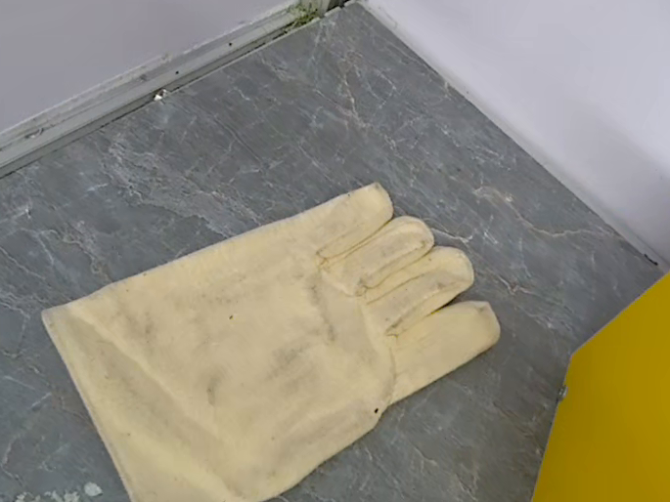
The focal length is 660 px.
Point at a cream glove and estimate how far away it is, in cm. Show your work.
Location: (243, 357)
Endpoints: (101, 434), (464, 256)
Size in the image = sqrt((464 - 101)**2 + (434 - 256)**2) = 404 px
True size ~ 24.3 cm
Distance from the camera = focal length * true size / size in the image = 660 * 24.3 / 404 = 39.7 cm
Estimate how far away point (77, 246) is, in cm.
37.2
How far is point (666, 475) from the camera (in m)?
0.27
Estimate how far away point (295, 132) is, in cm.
48.2
